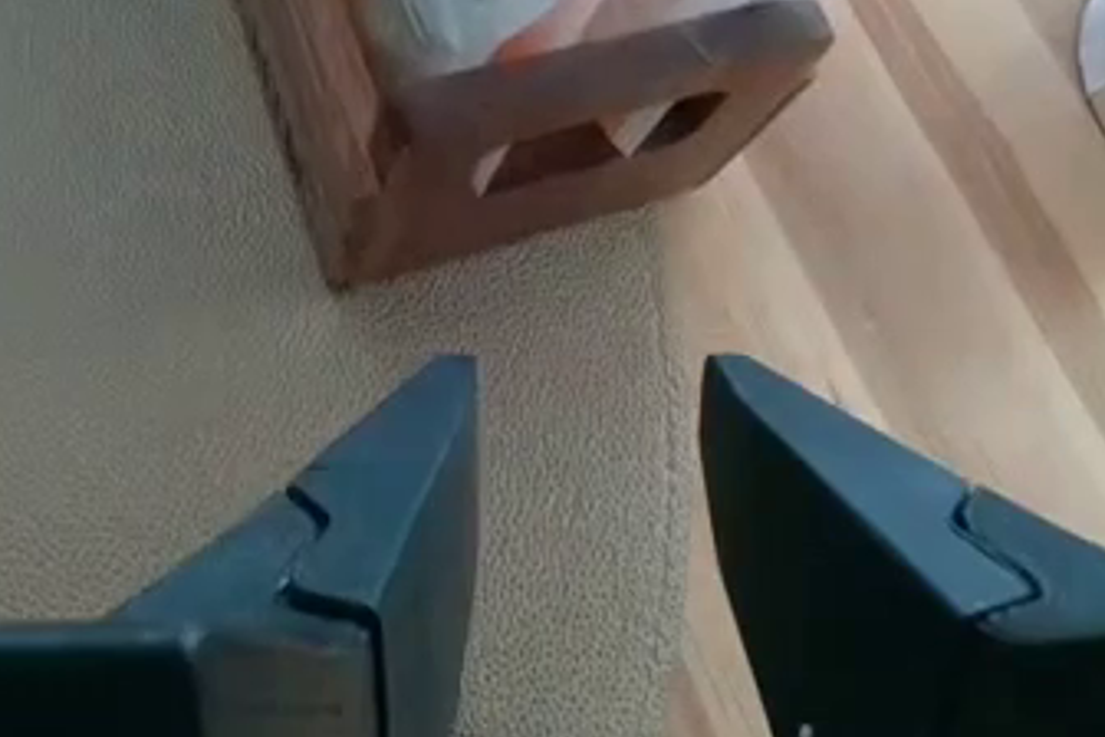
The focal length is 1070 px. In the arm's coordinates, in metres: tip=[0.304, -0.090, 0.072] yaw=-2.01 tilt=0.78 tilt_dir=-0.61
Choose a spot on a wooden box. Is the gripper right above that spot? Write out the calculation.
Wooden box: pixel (389, 146)
Spot straight below the gripper: (488, 509)
Error right in the picture ≈ -0.023 m
Error up in the picture ≈ 0.041 m
Picture right, in the arm's axes = (cos(yaw), sin(yaw)) = (cos(-2.01), sin(-2.01)) = (-0.425, -0.905)
Picture up, in the arm's axes = (-sin(yaw), cos(yaw)) = (0.905, -0.425)
Move = error right * picture right + error up * picture up = -0.023 * (-0.425, -0.905) + 0.041 * (0.905, -0.425) = (0.047, 0.003) m
Target = tip + move = (0.304, -0.090) + (0.047, 0.003) = (0.351, -0.087) m
Distance to move = sqrt(0.047^2 + 0.003^2) = 0.047 m
Lined up (within 0.02 m)? 0.047 >= 0.02, so no
